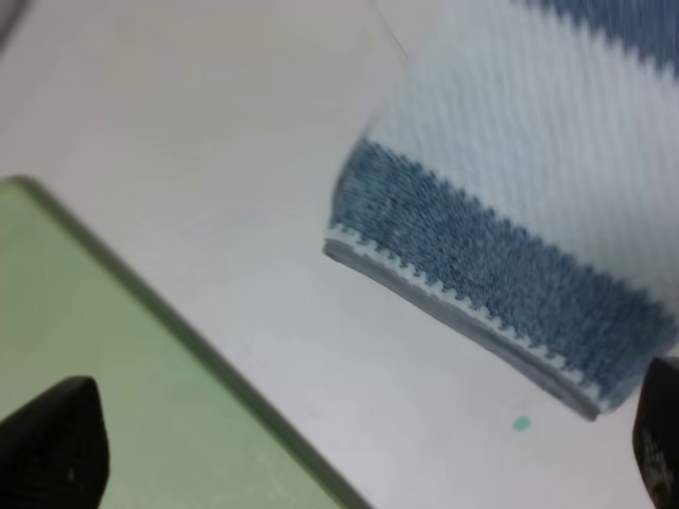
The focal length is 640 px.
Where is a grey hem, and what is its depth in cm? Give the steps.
Location: (545, 375)
Opposite edges: (326, 239), (599, 411)
Size in pixels = √((599 - 326)² + (411 - 239)²) = 323 px
Physical size ≈ 14.6 cm
Distance = focal length × physical size / size in pixels = 640 × 14.6 / 323 = 28.9 cm
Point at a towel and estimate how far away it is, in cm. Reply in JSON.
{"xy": [507, 190], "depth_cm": 30.2}
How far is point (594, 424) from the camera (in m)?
0.309
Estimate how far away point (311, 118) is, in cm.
36.6
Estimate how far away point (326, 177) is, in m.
0.361
